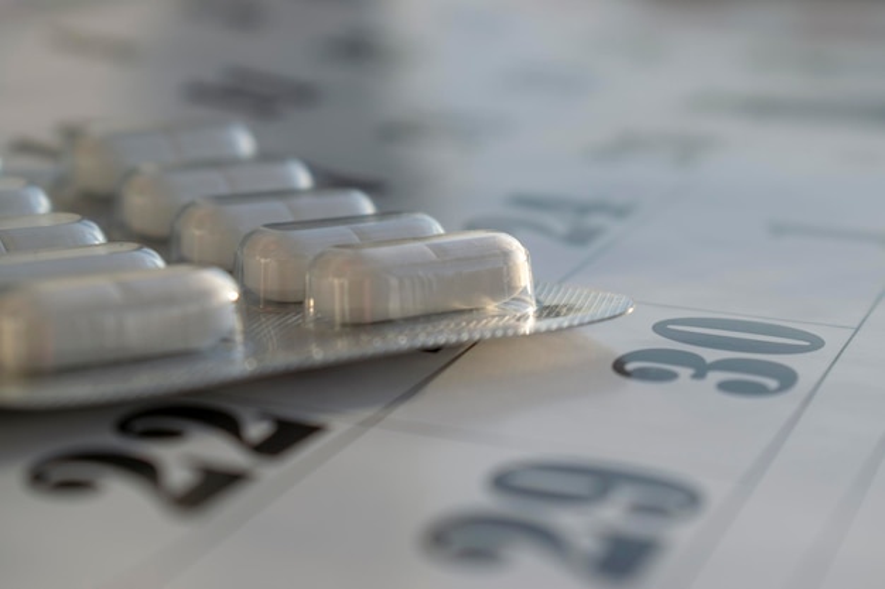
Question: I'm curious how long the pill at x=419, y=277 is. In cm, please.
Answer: about 2.0 cm

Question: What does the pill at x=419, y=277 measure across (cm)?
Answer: about 0.7 cm

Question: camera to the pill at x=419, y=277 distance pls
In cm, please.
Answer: about 18.6 cm

